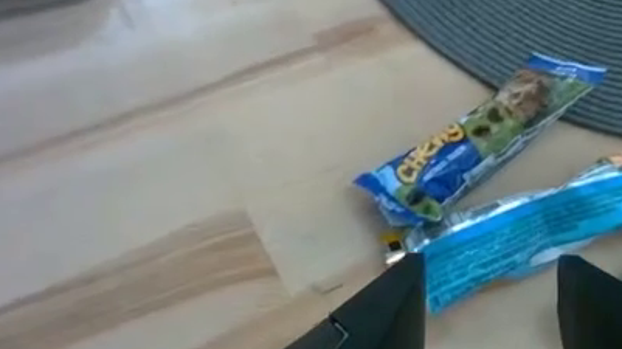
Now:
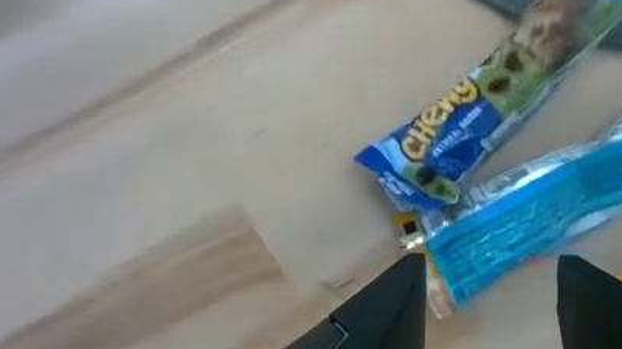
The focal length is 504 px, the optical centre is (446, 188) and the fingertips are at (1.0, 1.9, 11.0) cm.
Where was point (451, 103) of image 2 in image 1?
[441, 140]
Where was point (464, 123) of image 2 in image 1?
[451, 156]
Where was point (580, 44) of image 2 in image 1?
[548, 110]
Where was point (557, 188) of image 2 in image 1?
[524, 221]
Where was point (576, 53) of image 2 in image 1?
[544, 117]
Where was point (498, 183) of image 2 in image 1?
[475, 211]
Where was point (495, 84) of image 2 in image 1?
[478, 130]
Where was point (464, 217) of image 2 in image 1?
[444, 237]
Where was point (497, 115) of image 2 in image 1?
[478, 154]
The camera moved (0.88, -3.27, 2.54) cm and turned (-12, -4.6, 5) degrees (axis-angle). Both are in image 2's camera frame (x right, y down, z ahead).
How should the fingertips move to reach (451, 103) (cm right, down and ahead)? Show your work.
Same point in image 1: (441, 140)
Lens distortion: small
Without the rotation = (441, 140) rotated by (12, 4.6, -5) degrees = (473, 28)
Disparity in y = 28 − 103 = -75 px
Pixels from centre = 28 − 188 = -160 px
Depth = (focal length × move down − pixels from centre × move ahead) / disparity = (504 × (-3.27) − (-160) × 2.54) / (-75) = (-1648.08 − (-406.4)) / (-75) = -1241.68 / (-75) = 16.6 cm
Right of the camera = (x − centre x) × depth / focal length = (451 − 446) × 16.6 / 504 = 0.2 cm
Down from the camera = (y − centre y) × depth / focal length = (103 − 188) × 16.6 / 504 = -2.8 cm
From the fingertips = (right, down, depth) − fingertips = (0.2, -2.8, 16.6) − (1.0, 1.9, 11.0) = (-0.8, -4.7, 5.6) cm
If I closed now, would that point be between the fingertips? no
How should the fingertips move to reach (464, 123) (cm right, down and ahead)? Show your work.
Same point in image 1: (451, 156)
Lens distortion: small
Without the rotation = (451, 156) rotated by (12, 4.6, -5) degrees = (485, 45)
Disparity in y = 45 − 123 = -78 px
Pixels from centre = 45 − 188 = -143 px
Depth = (focal length × move down − pixels from centre × move ahead) / disparity = (504 × (-3.27) − (-143) × 2.54) / (-78) = (-1648.08 − (-363.22)) / (-78) = -1284.86 / (-78) = 16.5 cm
Right of the camera = (x − centre x) × depth / focal length = (464 − 446) × 16.5 / 504 = 0.6 cm
Down from the camera = (y − centre y) × depth / focal length = (123 − 188) × 16.5 / 504 = -2.1 cm
From the fingertips = (right, down, depth) − fingertips = (0.6, -2.1, 16.5) − (1.0, 1.9, 11.0) = (-0.4, -4.0, 5.5) cm
If I closed now, would that point be between the fingertips? no
